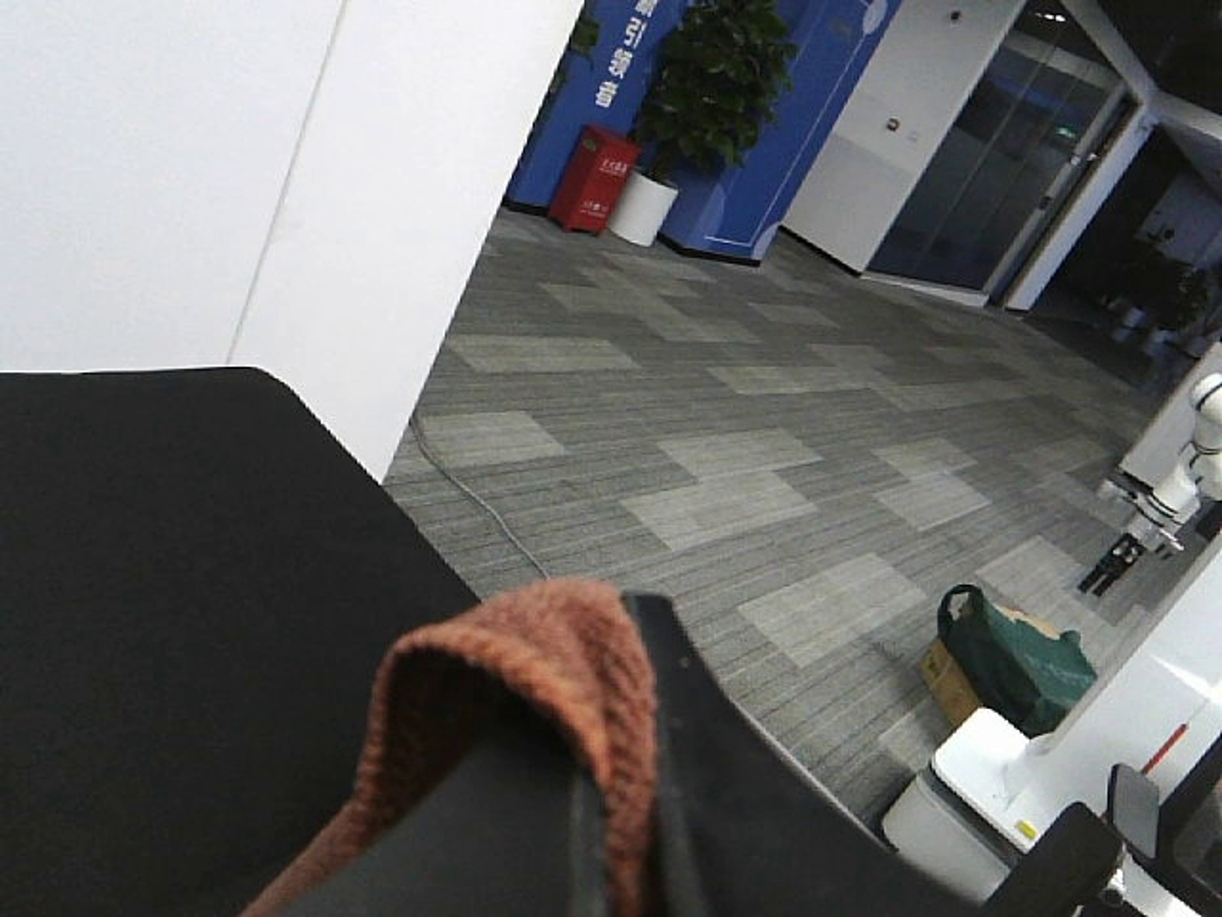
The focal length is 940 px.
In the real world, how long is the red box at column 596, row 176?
about 0.58 m
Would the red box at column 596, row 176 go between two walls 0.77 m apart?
yes
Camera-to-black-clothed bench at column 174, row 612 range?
about 0.82 m
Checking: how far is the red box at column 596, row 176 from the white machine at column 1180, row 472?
about 3.94 m
